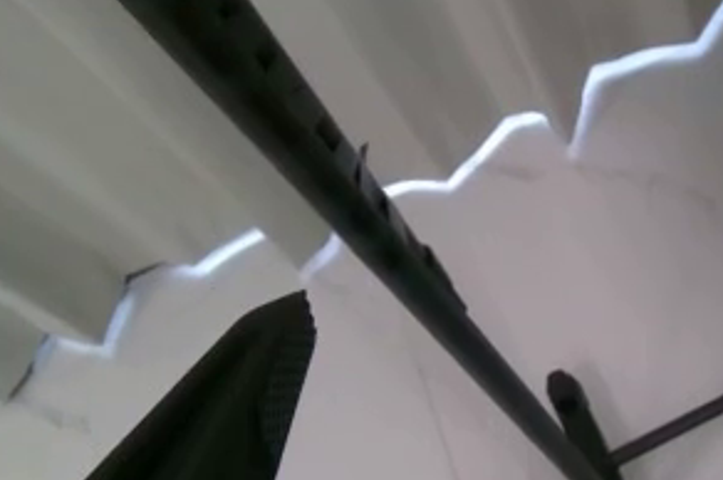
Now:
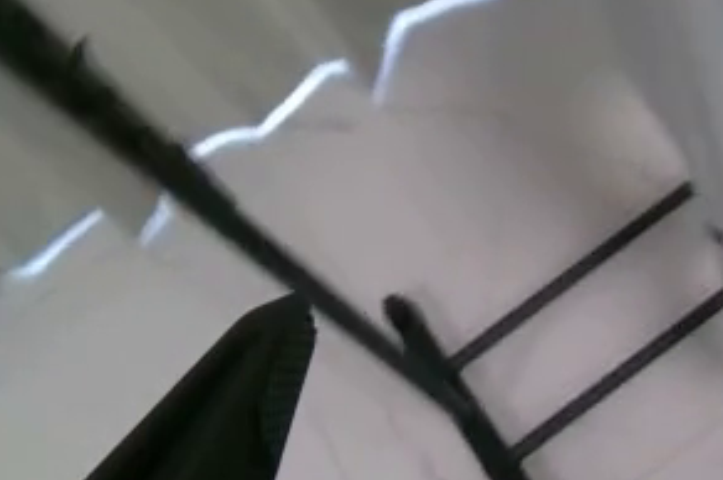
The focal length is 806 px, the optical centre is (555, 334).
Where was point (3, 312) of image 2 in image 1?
[165, 305]
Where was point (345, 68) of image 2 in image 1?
[542, 120]
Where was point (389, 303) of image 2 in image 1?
[553, 379]
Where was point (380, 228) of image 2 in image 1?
[553, 291]
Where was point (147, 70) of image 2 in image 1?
[352, 96]
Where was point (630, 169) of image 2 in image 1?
out of view
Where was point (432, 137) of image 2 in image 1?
[621, 203]
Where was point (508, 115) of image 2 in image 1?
[707, 194]
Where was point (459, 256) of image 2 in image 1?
[634, 338]
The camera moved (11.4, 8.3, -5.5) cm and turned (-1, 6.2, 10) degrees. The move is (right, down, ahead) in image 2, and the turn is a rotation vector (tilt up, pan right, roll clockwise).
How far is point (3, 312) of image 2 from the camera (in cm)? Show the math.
Same point in image 1: (165, 305)
Lens distortion: too large to triangulate
Depth by eye ≈ 120.1 cm
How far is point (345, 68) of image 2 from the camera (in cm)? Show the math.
Same point in image 1: (542, 120)
Lens distortion: small
Without the rotation = (542, 120) rotated by (1, -6.2, -10) degrees = (415, 116)
Shift in x = 415 - 345 = 70 px
Pixels from centre = 415 - 555 = -140 px
Depth = (focal length × move right - pixels from centre × move ahead) / shift = (806 × 11.4 - (-140) × (-5.5)) / 70 = (9188.4 - 770) / 70 = 8418.4 / 70 = 120.3 cm
